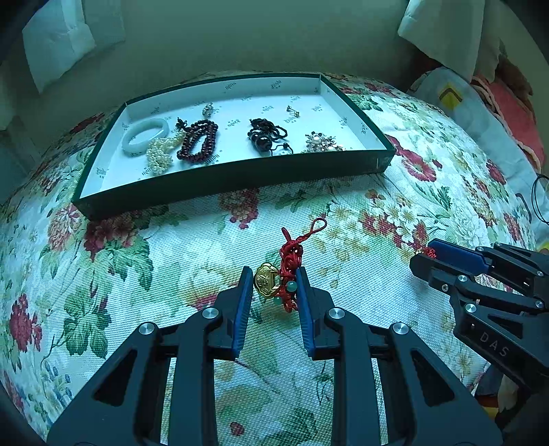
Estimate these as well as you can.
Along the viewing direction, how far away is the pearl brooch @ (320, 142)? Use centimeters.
21.3 centimeters.
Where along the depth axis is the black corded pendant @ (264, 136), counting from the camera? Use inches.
8.2 inches.
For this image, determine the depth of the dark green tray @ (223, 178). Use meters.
0.168 meters.
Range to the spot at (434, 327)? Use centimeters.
12.4 centimeters.
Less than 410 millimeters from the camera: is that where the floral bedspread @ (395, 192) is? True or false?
True.
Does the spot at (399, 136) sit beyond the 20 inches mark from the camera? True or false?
False.
